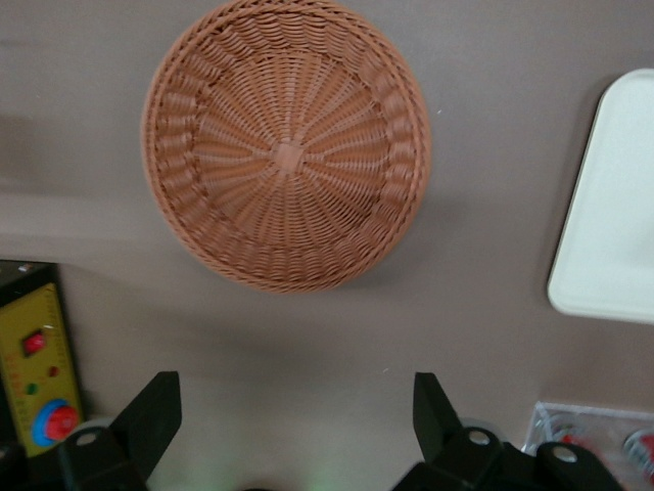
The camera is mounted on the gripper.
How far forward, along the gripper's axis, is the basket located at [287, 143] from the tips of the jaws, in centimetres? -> Approx. 29.6 centimetres.
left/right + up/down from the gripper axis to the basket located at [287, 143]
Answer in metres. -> 0.032 metres left / 0.123 metres up.
